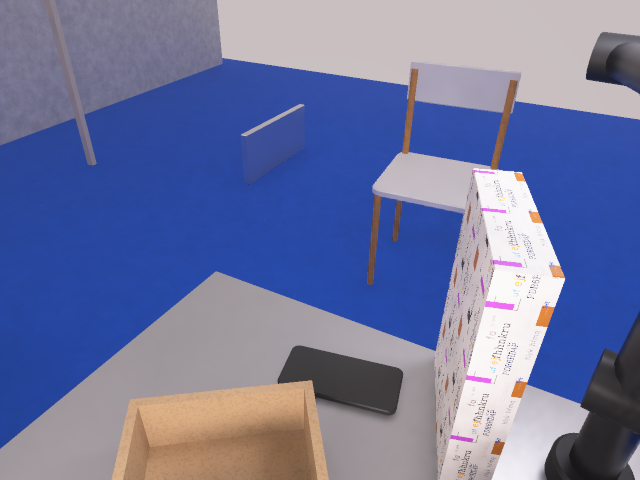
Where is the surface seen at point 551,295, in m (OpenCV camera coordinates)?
(0.178, 0.043, 0.368)

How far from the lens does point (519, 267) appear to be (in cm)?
36.7

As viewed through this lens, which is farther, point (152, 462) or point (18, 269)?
point (18, 269)

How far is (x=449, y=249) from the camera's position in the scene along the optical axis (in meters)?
2.31

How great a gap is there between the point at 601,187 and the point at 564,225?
0.62 m

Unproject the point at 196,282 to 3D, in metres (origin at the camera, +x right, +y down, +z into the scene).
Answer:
(-0.532, 0.183, 2.065)

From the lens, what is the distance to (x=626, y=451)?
0.46 metres

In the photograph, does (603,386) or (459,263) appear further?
(459,263)

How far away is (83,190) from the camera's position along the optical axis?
2.77 meters

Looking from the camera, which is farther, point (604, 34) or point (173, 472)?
point (604, 34)

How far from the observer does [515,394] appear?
0.43 metres

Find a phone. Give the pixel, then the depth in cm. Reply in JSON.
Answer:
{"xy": [345, 379], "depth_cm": 63.5}

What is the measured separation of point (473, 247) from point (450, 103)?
63.91 inches

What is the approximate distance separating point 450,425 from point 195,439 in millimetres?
290

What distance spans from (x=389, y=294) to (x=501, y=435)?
1560mm

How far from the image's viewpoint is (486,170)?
0.52 meters

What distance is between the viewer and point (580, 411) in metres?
0.61

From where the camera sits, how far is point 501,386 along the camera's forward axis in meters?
0.43
